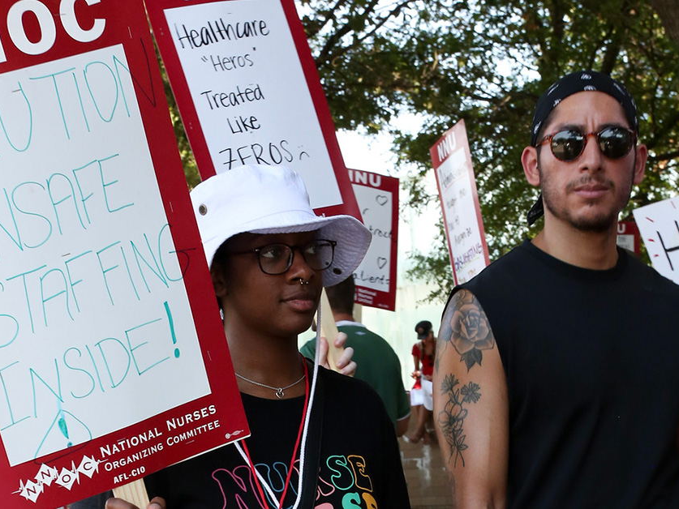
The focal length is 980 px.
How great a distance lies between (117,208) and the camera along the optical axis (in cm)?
218

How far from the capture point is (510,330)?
247 centimetres

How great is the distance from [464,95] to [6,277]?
9.88 metres

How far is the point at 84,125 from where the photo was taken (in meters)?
2.18

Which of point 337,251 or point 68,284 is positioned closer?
point 68,284

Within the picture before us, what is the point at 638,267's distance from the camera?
276 cm

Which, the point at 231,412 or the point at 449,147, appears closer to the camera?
the point at 231,412

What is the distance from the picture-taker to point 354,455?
2359 mm

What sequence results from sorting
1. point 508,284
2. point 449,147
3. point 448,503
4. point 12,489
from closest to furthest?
point 12,489, point 508,284, point 449,147, point 448,503

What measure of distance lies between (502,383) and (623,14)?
855 centimetres

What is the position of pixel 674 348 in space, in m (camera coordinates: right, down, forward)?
(0.89, 0.25, 2.61)

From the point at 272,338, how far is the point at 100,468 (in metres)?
0.56

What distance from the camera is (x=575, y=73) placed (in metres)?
2.73

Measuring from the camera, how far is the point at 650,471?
97.0 inches

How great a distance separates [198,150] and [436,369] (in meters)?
1.21

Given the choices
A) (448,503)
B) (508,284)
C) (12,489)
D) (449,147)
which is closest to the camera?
(12,489)

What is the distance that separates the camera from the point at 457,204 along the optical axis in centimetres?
611

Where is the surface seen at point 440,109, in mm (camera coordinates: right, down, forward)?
(1183, -1690, 11454)

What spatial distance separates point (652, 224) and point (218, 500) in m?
3.05

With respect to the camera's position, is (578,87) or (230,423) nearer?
(230,423)

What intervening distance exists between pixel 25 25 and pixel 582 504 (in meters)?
1.72

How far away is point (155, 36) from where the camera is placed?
3.32m

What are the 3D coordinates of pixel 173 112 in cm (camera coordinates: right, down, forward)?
(-200, -171, 1171)
